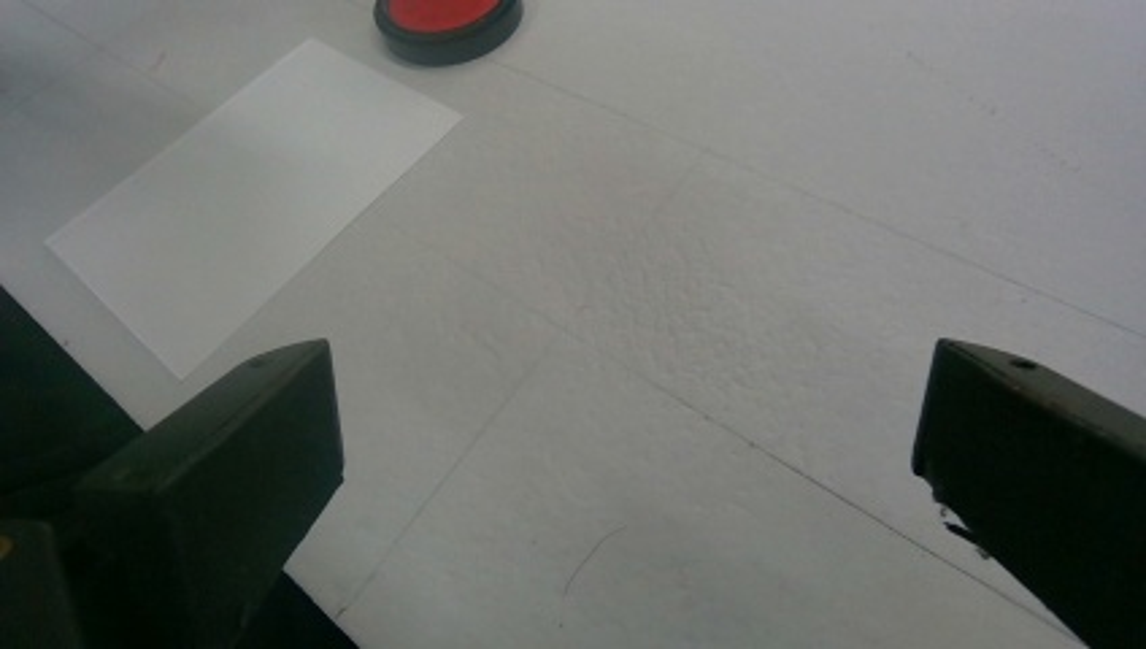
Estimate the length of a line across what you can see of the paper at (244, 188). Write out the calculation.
Actual size ≈ 14.7 cm
Edge pixels: (112, 312), (371, 70)
Apparent size = √((371 − 112)² + (312 − 70)²) = 354 px
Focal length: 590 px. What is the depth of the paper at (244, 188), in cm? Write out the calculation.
Depth = focal length × actual size / apparent size = 590 × 14.7 / 354 = 24.5 cm
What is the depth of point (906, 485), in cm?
16.1
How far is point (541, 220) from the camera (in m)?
0.218
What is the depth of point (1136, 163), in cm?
20.0
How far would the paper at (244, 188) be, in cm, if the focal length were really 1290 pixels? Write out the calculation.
Depth = focal length × actual size / apparent size = 1290 × 14.7 / 354 = 53.6 cm
